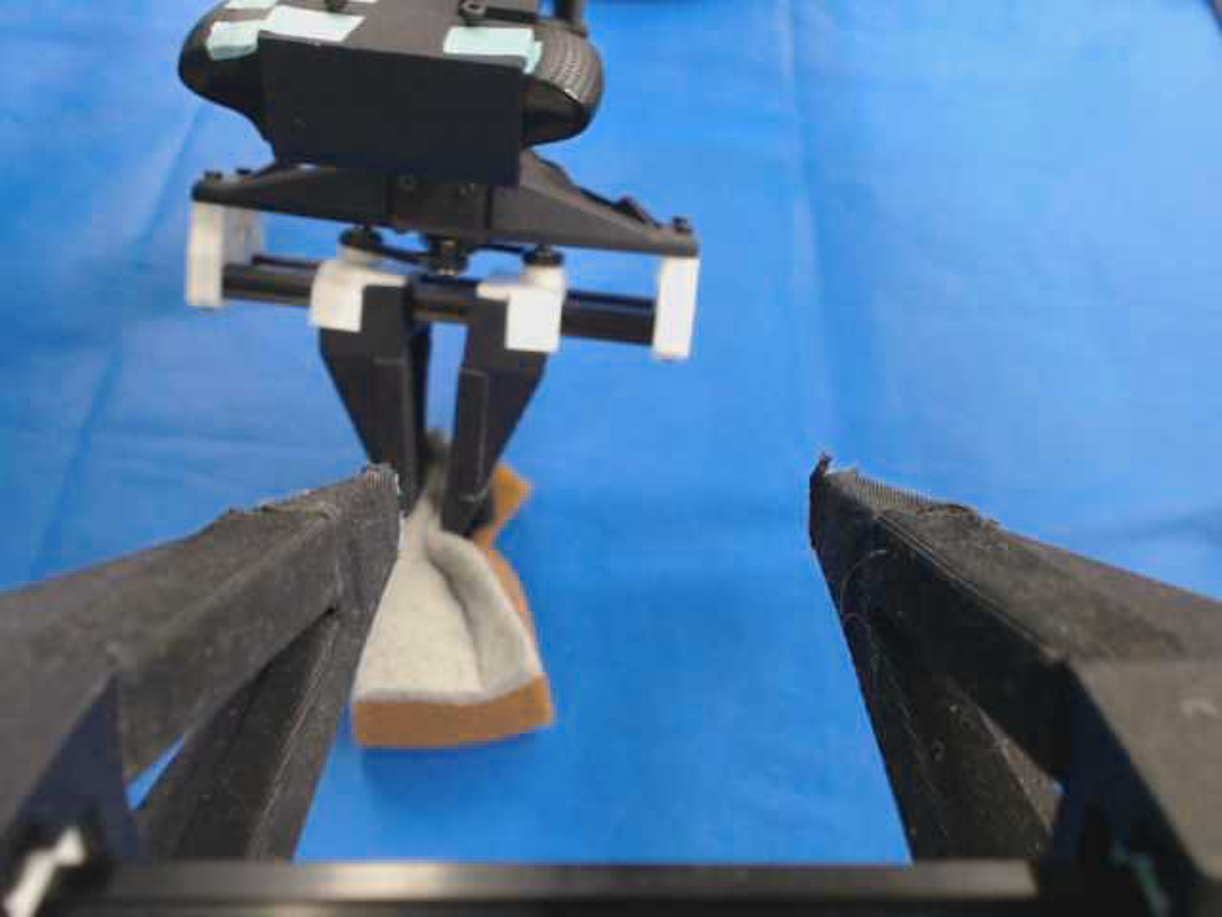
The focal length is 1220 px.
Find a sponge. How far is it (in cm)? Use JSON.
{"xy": [451, 673], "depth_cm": 34.3}
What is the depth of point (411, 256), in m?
0.335
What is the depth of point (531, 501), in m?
0.411
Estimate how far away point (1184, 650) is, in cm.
9.4
